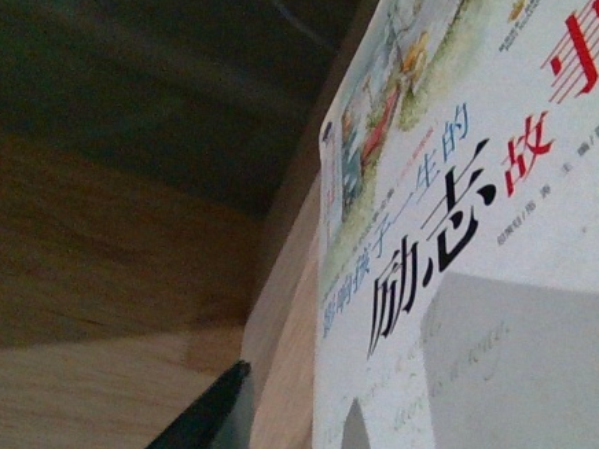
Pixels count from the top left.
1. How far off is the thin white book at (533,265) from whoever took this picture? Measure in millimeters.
Approximately 80 millimeters
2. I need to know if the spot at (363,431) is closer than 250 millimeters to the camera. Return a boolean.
True
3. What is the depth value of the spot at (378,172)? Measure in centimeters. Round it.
Approximately 16 centimeters
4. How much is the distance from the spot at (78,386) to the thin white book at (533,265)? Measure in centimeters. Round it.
Approximately 30 centimeters
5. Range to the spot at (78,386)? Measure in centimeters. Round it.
Approximately 32 centimeters
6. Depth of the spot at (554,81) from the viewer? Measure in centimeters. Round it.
Approximately 9 centimeters
